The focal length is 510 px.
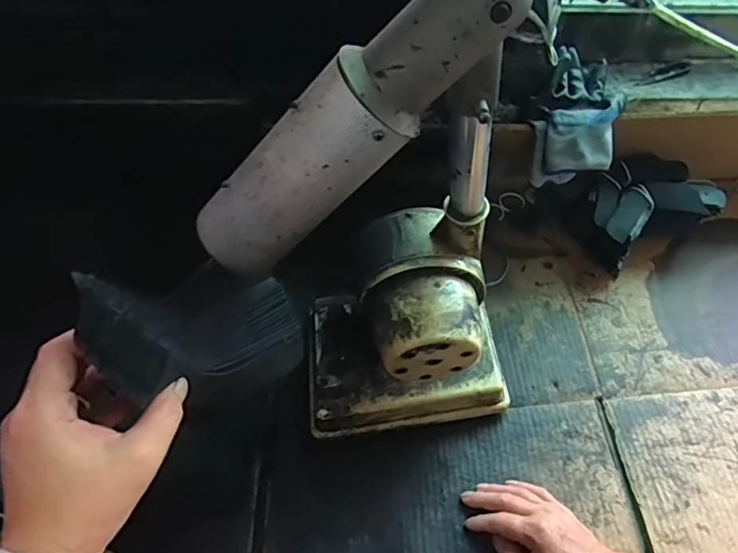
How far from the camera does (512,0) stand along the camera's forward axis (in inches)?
10.01

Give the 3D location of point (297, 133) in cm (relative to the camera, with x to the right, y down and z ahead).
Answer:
(-4.0, -8.5, 31.7)

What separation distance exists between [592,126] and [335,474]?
0.487 meters

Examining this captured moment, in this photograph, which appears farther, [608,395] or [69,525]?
[608,395]

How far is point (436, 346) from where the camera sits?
0.444 m

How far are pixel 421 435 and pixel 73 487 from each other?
0.354 m

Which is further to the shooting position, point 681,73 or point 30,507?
point 681,73

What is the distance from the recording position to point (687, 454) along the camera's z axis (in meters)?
0.523

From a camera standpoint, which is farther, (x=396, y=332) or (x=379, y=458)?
(x=379, y=458)

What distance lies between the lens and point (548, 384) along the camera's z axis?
594 mm

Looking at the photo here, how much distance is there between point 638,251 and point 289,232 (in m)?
0.535

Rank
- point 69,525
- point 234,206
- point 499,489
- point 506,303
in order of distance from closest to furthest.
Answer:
point 69,525 → point 234,206 → point 499,489 → point 506,303

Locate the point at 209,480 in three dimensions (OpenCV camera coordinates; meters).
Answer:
(-0.160, 0.212, 0.565)

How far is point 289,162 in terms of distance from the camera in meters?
0.326

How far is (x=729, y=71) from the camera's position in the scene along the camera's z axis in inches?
27.16

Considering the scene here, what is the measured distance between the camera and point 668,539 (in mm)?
475

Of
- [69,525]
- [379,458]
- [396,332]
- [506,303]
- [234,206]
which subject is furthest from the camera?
[506,303]

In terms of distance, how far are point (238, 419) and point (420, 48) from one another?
0.444m

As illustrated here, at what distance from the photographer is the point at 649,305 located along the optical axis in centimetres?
64.0

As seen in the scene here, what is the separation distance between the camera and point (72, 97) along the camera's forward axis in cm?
67.3

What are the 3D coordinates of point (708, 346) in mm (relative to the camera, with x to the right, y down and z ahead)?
(439, 91, 600)

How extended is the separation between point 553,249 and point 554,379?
0.204m

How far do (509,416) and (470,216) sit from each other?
269 mm
